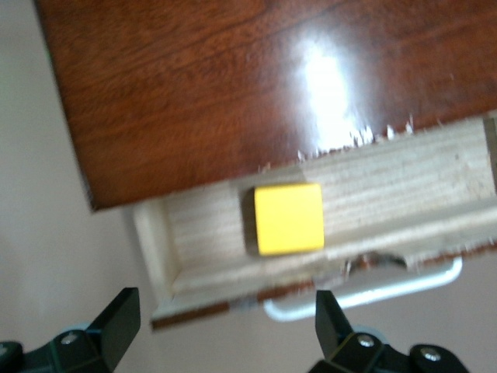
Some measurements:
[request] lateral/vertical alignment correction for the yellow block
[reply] right: 1.5 inches and up: 1.5 inches
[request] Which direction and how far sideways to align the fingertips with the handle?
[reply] right: 1.8 inches
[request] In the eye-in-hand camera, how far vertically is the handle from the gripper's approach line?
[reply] down: 1.9 inches
